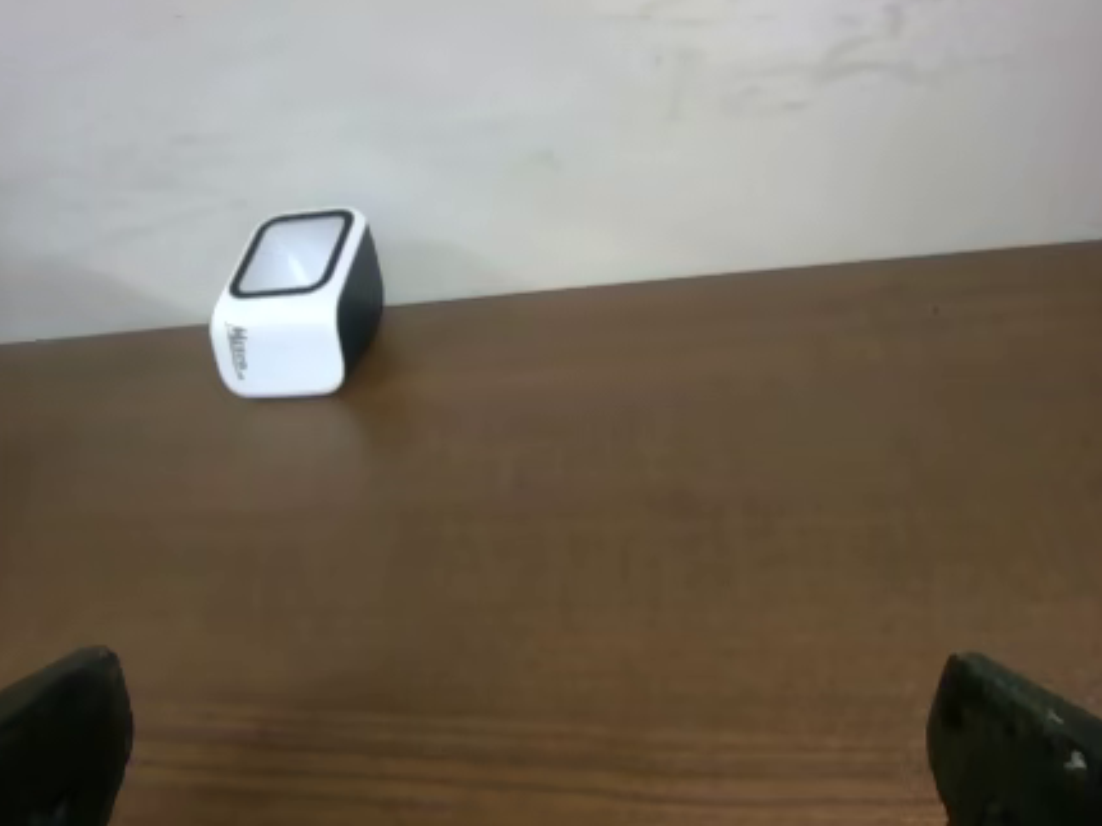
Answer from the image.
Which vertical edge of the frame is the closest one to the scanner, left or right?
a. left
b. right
a.

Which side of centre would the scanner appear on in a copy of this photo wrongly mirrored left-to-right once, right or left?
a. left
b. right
b.

